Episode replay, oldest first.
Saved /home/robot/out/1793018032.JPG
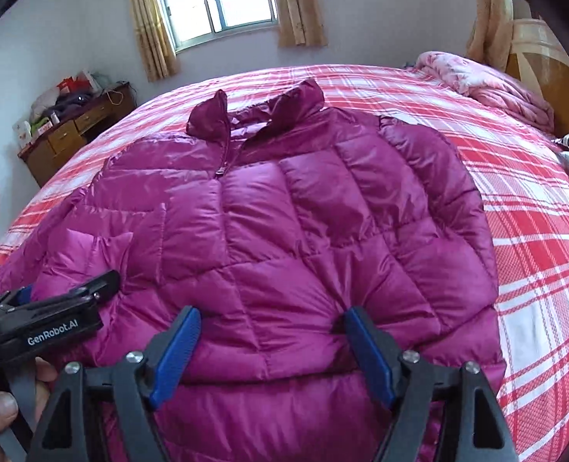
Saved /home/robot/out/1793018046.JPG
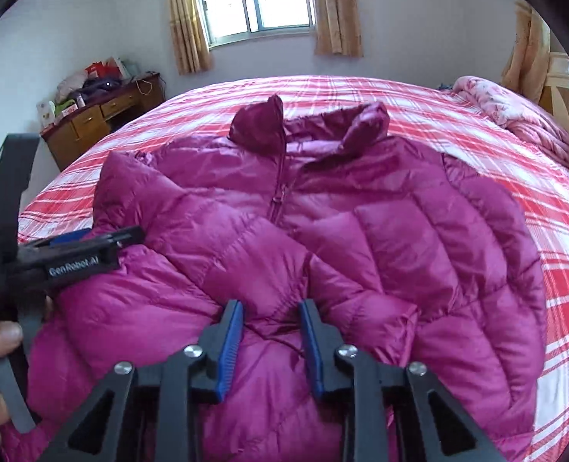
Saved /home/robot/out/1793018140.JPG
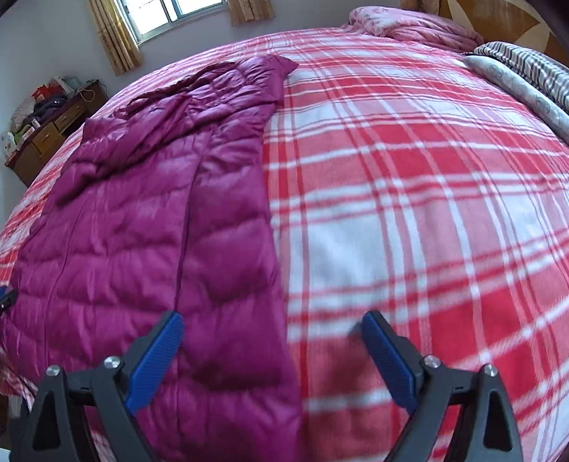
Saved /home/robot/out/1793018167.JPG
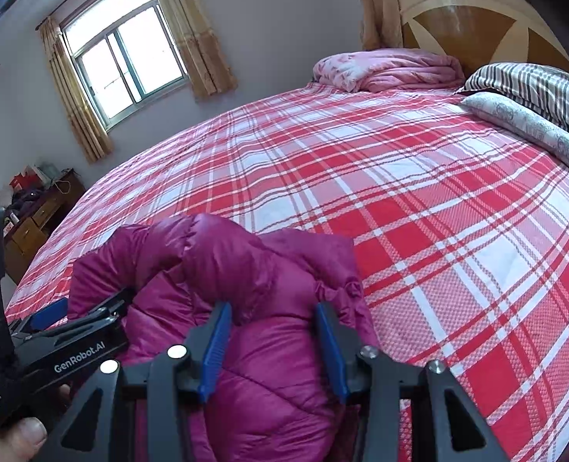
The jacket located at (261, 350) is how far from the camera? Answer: 0.098 m.
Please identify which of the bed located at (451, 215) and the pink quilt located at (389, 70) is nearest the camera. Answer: The bed.
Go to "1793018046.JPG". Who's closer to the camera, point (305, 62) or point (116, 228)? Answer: Point (116, 228).
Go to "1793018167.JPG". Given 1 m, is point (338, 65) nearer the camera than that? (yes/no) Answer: Yes.
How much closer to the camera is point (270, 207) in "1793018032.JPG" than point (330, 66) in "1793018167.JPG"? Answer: 0.566 m.
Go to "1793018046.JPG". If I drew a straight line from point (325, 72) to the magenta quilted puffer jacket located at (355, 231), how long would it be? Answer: 1.914 m.
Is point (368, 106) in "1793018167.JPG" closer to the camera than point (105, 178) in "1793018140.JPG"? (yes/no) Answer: No.
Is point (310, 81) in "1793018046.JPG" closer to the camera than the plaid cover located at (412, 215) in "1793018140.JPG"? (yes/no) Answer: No.
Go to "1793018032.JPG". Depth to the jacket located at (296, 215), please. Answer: 0.136 m.
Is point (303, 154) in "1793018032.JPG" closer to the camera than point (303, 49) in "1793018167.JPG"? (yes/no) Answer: Yes.
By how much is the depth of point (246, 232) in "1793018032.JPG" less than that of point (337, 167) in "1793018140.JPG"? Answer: 0.023 m.
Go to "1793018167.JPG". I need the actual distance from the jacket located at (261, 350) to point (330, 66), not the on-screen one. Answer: 0.920 m.
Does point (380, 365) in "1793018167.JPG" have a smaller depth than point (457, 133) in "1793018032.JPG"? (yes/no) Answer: Yes.
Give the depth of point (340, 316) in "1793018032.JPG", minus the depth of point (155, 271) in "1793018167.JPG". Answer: -0.024 m.
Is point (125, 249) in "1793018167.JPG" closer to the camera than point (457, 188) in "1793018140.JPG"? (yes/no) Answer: No.
